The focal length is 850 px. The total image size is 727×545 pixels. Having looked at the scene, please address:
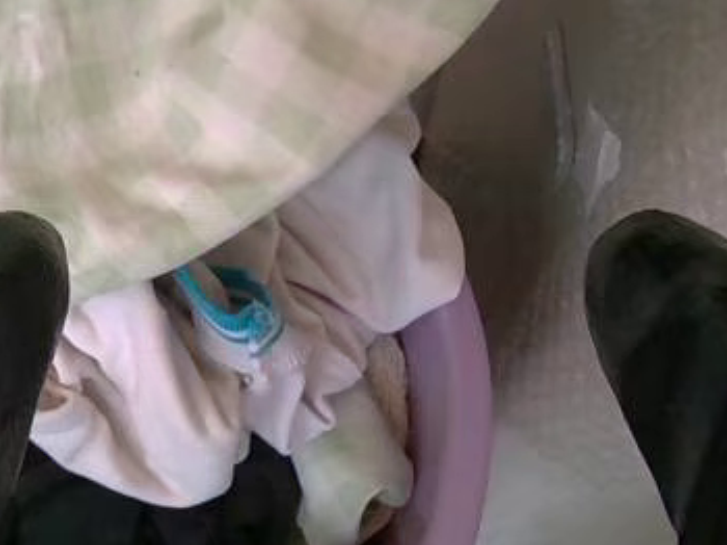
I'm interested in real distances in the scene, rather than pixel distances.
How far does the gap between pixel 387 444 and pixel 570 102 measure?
155mm

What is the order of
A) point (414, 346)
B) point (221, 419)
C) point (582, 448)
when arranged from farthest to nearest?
point (582, 448), point (414, 346), point (221, 419)

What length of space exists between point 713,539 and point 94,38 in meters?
0.191

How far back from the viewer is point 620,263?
10.0 centimetres

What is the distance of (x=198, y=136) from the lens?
206 millimetres

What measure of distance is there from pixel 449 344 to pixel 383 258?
38 mm

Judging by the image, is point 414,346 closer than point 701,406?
No

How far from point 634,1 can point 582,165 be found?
0.076 meters

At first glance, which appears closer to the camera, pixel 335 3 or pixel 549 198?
pixel 335 3

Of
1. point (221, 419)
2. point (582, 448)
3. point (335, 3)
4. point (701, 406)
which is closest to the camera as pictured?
point (701, 406)

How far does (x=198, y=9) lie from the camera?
208mm

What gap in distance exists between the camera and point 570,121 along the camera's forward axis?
346 mm

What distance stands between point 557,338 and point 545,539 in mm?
269

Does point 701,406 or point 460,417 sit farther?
point 460,417

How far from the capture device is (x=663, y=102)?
0.906ft

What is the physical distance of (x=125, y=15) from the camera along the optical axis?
215 mm

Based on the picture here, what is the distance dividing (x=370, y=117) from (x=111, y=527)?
0.171 meters

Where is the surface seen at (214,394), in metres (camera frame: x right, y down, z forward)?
(-0.047, 0.038, 0.264)

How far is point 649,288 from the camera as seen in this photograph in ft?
0.304

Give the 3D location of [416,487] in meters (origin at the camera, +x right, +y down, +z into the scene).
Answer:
(0.017, 0.073, 0.295)

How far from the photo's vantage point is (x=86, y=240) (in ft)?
0.709

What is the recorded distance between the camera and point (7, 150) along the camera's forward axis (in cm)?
21.7

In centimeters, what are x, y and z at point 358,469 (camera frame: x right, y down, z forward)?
(-0.2, 6.7, 29.3)
